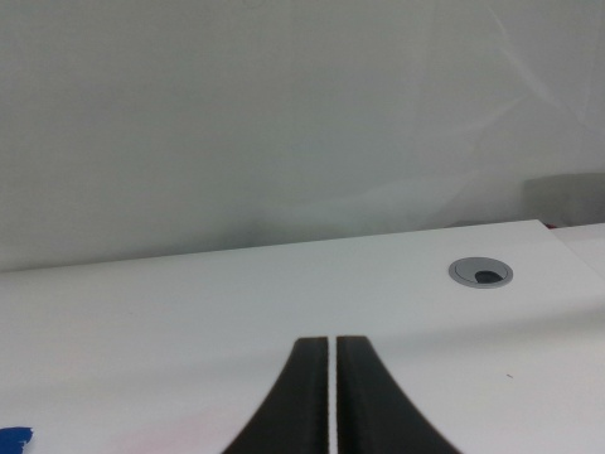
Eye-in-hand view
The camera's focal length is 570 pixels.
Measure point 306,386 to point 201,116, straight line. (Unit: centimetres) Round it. Around 49 cm, point to point.
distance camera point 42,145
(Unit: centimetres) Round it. Estimated at 54 cm.
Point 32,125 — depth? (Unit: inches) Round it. I'd say 21 in.
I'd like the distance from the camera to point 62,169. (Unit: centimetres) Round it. Around 55 cm.
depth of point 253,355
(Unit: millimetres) Around 430 mm.
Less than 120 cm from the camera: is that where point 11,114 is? yes
